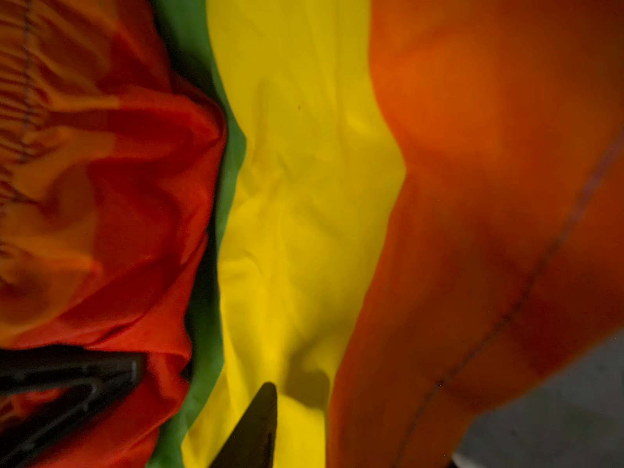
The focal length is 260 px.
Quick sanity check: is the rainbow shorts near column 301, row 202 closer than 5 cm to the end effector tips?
Nope.
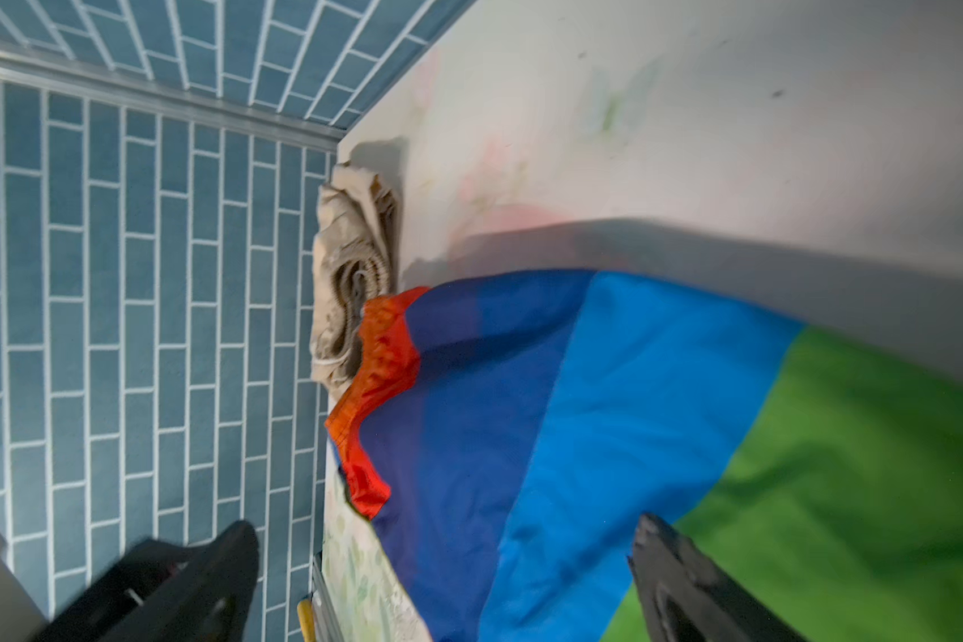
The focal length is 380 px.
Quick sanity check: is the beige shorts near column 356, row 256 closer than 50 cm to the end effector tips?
Yep.
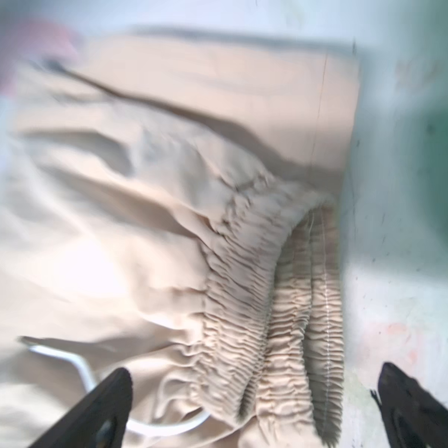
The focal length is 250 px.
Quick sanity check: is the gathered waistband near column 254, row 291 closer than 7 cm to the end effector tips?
Yep.
